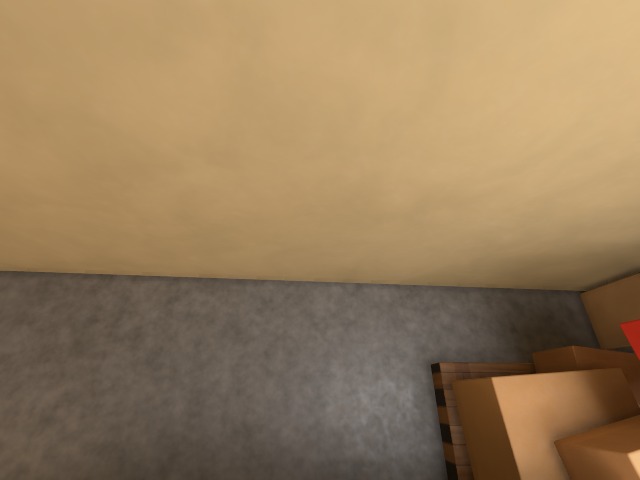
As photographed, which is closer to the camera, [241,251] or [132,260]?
[241,251]

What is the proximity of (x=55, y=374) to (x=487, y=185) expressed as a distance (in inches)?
84.68

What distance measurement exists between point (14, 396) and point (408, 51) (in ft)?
7.214

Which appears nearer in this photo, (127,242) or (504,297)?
(127,242)

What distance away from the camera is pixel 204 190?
3.499 ft

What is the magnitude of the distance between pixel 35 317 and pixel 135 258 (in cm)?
66.6

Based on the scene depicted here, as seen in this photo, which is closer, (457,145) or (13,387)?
(457,145)

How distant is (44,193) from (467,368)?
2036mm

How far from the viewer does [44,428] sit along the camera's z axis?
1441 millimetres

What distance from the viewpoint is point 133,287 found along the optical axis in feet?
5.835

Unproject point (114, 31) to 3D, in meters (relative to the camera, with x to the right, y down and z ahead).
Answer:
(-0.405, -0.411, 0.603)

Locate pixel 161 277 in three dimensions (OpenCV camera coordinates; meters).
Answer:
(-0.944, 0.223, 1.821)

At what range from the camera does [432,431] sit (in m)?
1.589

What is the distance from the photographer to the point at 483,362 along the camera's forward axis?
1.775 meters

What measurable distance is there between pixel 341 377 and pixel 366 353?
0.634ft

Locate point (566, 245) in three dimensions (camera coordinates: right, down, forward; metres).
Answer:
(1.163, 0.026, 1.443)

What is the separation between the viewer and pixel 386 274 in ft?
5.871

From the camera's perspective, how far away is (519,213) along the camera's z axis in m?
1.194

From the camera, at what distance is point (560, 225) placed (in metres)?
1.276

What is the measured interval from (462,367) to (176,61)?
70.79 inches

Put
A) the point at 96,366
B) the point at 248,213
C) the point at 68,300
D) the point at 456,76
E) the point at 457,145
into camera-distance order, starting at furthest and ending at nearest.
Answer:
1. the point at 68,300
2. the point at 96,366
3. the point at 248,213
4. the point at 457,145
5. the point at 456,76

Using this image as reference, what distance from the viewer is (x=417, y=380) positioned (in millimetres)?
1696

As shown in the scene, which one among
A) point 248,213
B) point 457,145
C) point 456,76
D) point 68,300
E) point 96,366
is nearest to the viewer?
point 456,76
